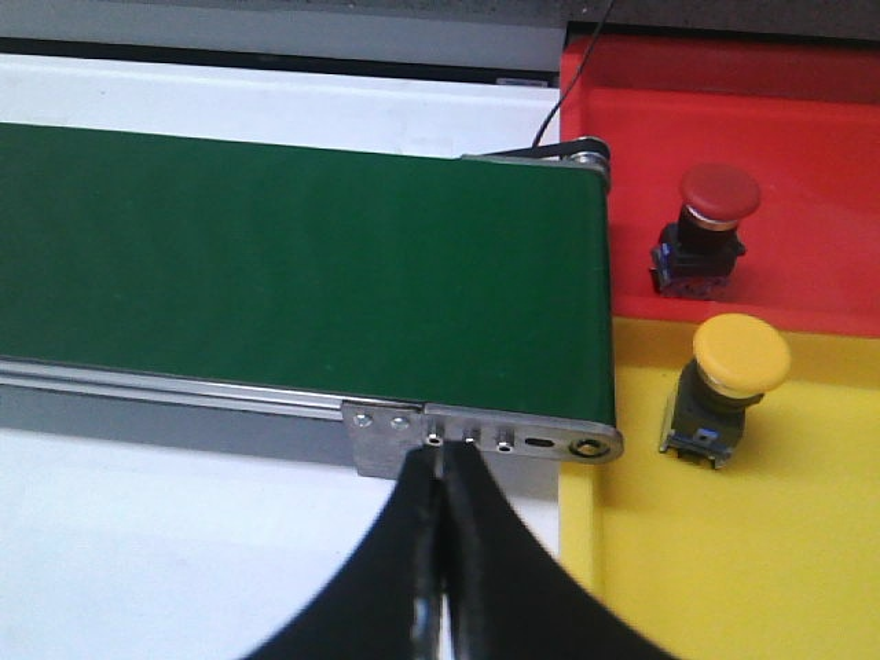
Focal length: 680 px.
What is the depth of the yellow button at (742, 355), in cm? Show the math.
Actual size: about 3.7 cm
Edges: (695, 355), (789, 355)
Size in the image = 789 - 695 = 94 px
Distance = focal length * actual size / size in the image = 680 * 3.7 / 94 = 26.8 cm
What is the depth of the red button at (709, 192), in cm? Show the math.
Actual size: about 3.6 cm
Edges: (681, 192), (759, 192)
Size in the image = 759 - 681 = 78 px
Distance = focal length * actual size / size in the image = 680 * 3.6 / 78 = 31.4 cm
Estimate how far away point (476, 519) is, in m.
0.09
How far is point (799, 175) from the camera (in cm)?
45.0
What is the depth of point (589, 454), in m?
0.28
